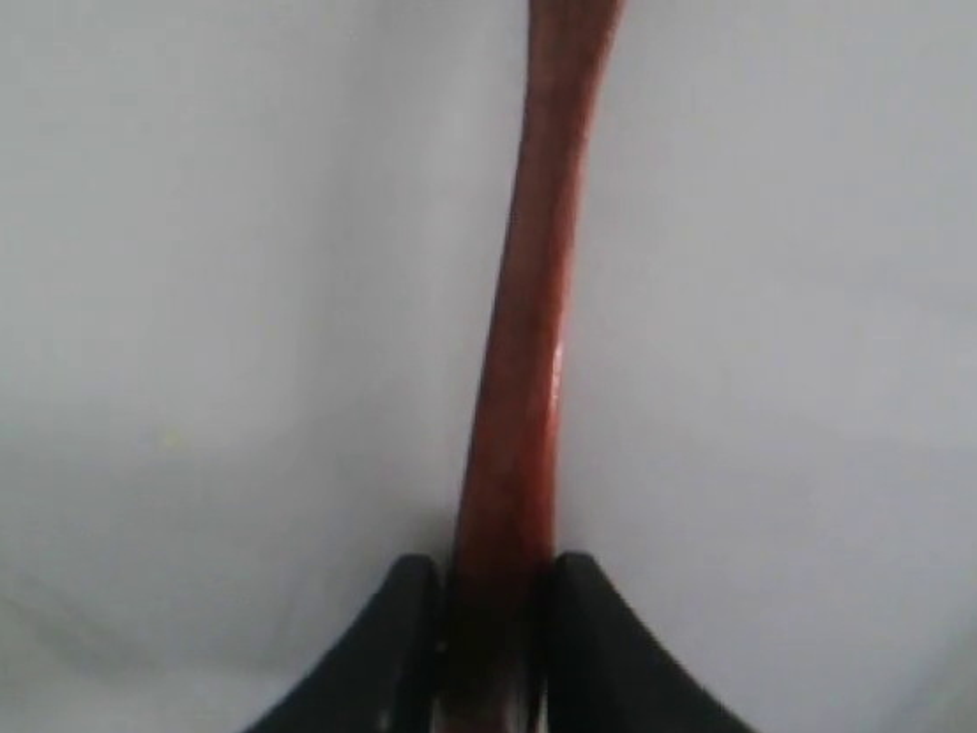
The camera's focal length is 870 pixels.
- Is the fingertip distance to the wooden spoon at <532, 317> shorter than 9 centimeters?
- yes
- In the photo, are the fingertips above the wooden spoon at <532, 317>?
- no
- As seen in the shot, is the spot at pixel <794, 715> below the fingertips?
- yes
